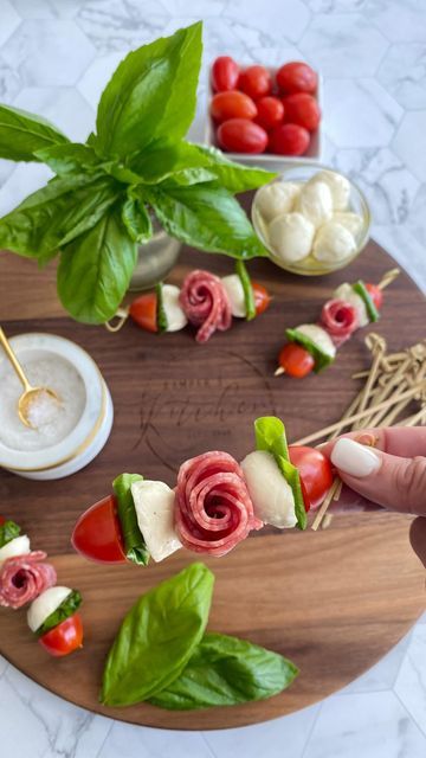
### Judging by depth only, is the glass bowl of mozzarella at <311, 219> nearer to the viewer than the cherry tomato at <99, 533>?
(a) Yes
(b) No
(b)

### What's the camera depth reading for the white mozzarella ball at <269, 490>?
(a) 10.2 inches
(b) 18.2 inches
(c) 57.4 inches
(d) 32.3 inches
(b)

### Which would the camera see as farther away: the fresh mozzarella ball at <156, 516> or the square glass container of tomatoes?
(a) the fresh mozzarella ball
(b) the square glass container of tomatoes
(b)

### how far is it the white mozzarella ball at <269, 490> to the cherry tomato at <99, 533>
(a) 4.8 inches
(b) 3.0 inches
(b)

